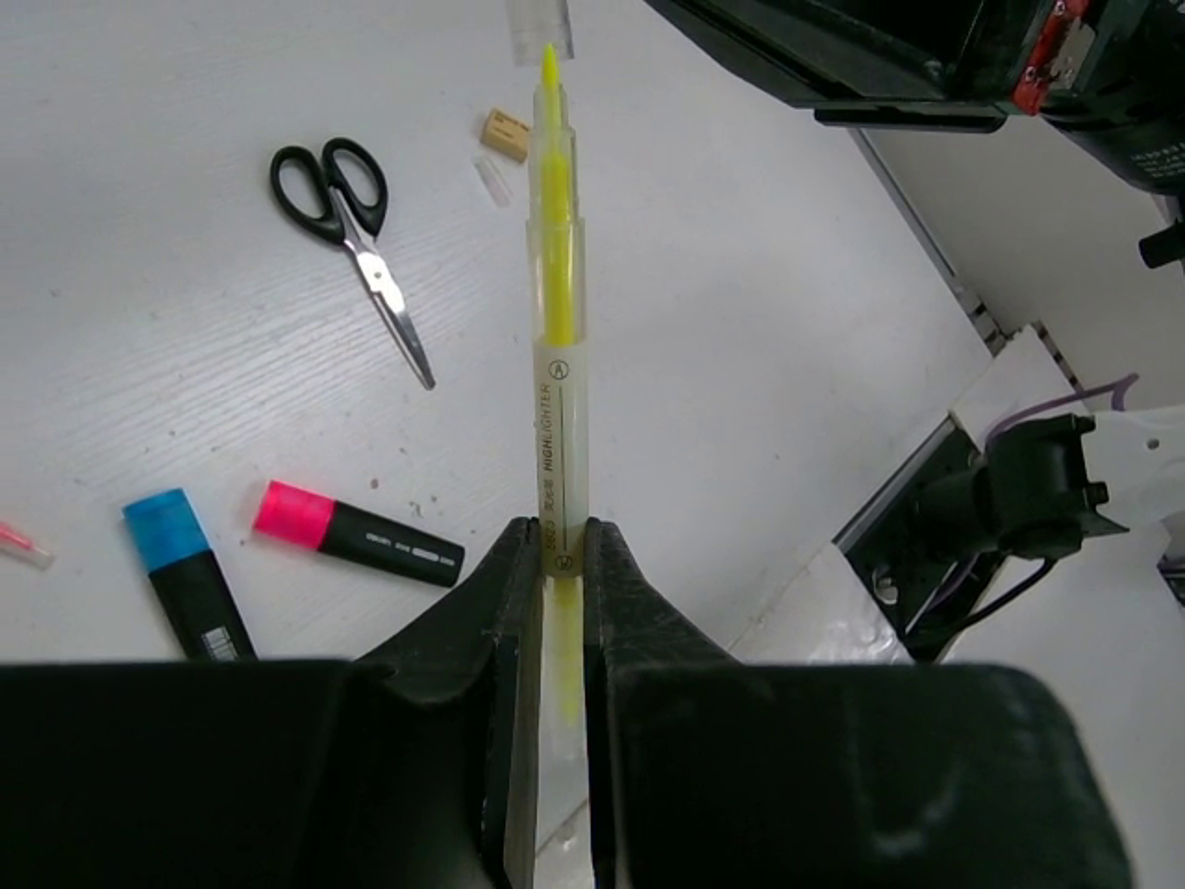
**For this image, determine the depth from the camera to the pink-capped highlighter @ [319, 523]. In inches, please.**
13.9 inches.

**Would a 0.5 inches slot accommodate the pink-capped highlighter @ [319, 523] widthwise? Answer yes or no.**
No.

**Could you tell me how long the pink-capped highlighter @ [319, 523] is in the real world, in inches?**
4.0 inches.

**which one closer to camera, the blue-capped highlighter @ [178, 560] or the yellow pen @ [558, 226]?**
The yellow pen.

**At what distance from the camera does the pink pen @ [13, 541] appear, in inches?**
12.1 inches.

